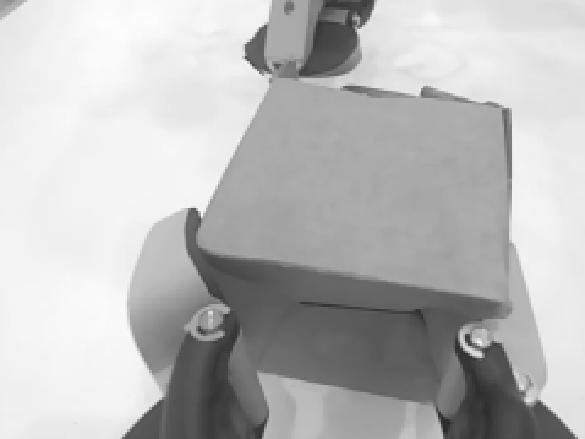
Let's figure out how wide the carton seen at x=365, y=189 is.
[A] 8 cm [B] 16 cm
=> A
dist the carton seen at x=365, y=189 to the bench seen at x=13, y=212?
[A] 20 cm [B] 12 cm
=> A
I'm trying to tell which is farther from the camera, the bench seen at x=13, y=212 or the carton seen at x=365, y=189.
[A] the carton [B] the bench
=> B
